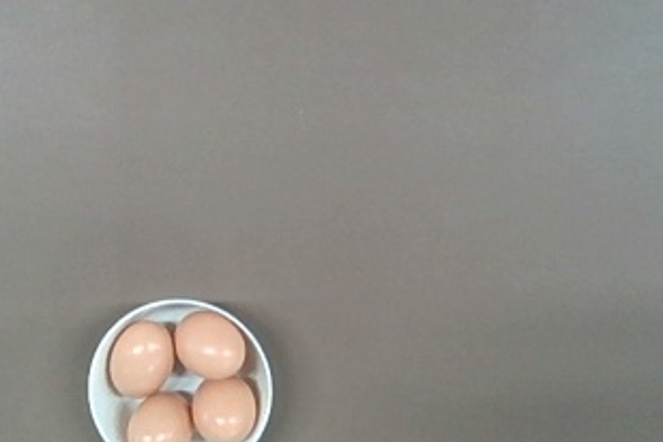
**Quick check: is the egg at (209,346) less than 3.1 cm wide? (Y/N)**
N

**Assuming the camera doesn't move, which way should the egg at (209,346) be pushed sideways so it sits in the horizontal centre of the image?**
right

